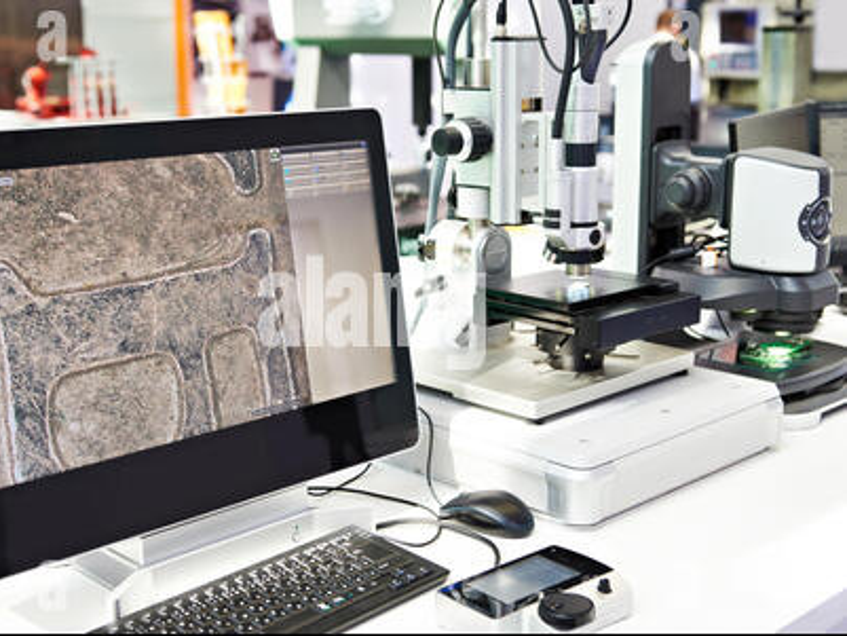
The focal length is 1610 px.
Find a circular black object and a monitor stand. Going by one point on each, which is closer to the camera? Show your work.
Circular black object: pixel (459, 140), depth: about 165.1 cm
Monitor stand: pixel (182, 560), depth: about 141.0 cm
Compare the depths: 141.0 < 165.1
Answer: monitor stand
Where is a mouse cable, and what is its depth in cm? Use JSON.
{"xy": [440, 529], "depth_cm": 150.8}
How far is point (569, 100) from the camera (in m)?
1.609
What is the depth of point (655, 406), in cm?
163.3
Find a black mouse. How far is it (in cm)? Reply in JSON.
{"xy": [491, 514], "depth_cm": 148.8}
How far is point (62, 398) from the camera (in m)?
1.326
